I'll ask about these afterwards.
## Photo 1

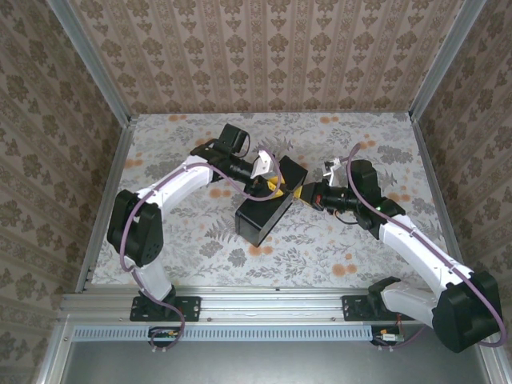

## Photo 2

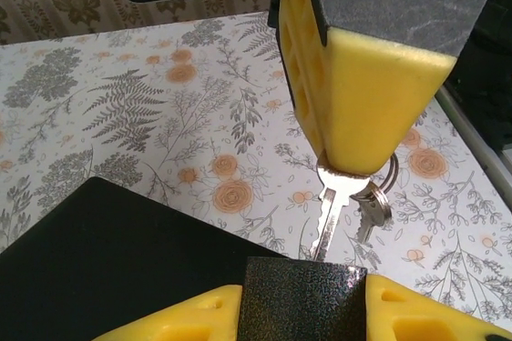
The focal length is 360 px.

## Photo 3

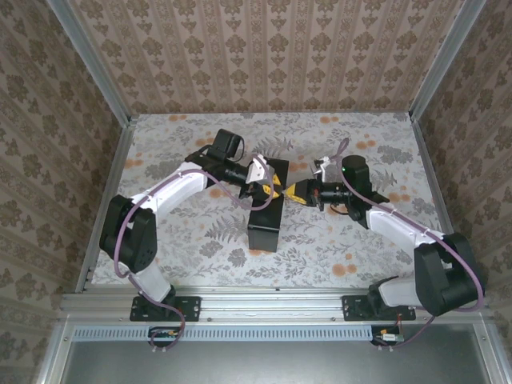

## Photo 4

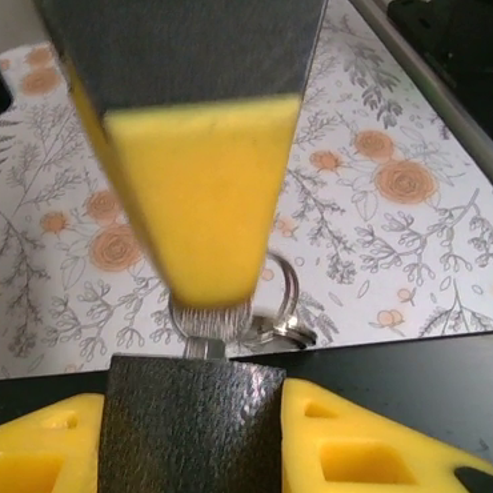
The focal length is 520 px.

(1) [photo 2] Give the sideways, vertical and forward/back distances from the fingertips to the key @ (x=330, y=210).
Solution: 0.009 meters right, 0.018 meters up and 0.015 meters forward.
